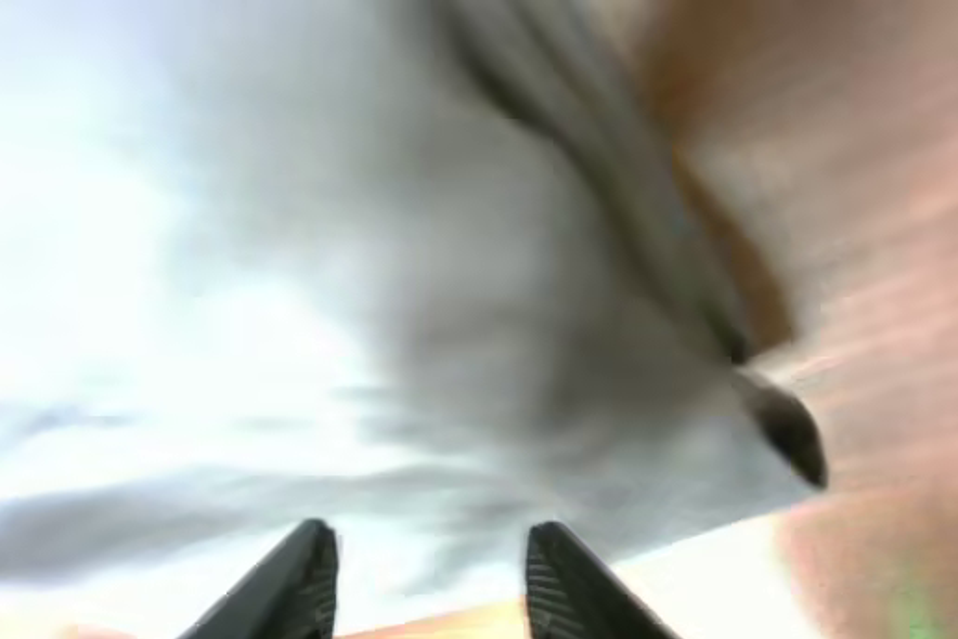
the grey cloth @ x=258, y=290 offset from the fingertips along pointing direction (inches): 2
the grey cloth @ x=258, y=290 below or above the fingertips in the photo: above
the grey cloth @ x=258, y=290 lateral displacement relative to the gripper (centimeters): left: 4
